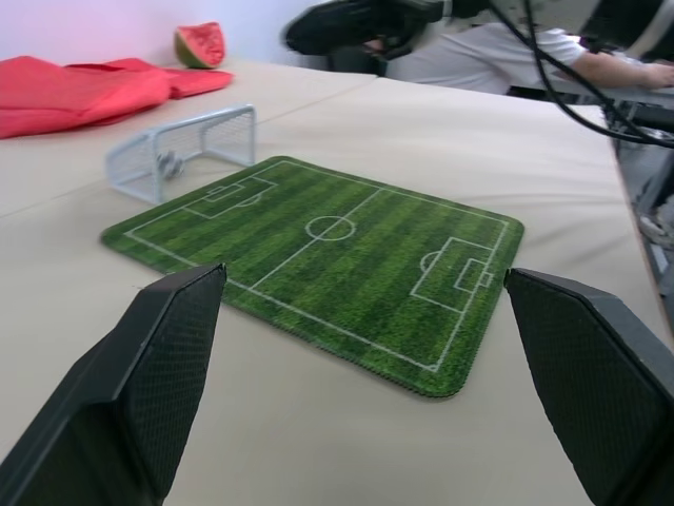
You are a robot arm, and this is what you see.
[request] Farther one, the soccer ball at 170,160 or the surface at 155,362?
1: the surface at 155,362 2: the soccer ball at 170,160
[reply] 2
[request] What is the depth value of the surface at 91,115?
1: 84.2 centimetres 2: 156.2 centimetres 3: 45.4 centimetres 4: 24.5 centimetres
[reply] 3
[request] Q: distance between the soccer ball at 170,160 and the surface at 197,24?
1: 136.6 centimetres 2: 30.9 centimetres 3: 64.9 centimetres
[reply] 3
